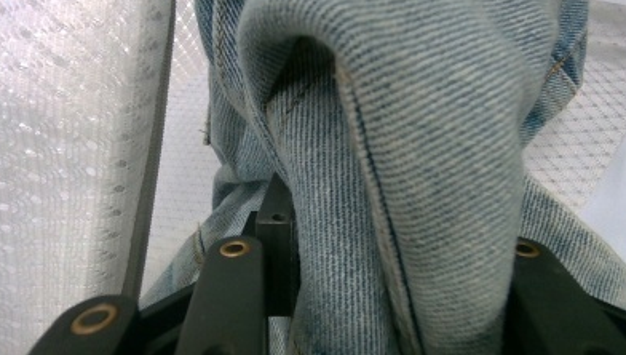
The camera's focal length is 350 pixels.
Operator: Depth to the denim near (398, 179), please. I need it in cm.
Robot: 5.5cm from the camera.
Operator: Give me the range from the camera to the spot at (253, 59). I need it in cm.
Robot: It's 6.5cm away.
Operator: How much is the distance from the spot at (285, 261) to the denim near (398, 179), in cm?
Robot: 3.8cm or so.
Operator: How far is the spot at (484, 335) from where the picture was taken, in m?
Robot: The camera is 0.060m from the spot at (484, 335).
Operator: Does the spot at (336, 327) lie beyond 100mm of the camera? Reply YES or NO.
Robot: NO
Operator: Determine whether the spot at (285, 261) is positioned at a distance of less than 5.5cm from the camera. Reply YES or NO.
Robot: NO
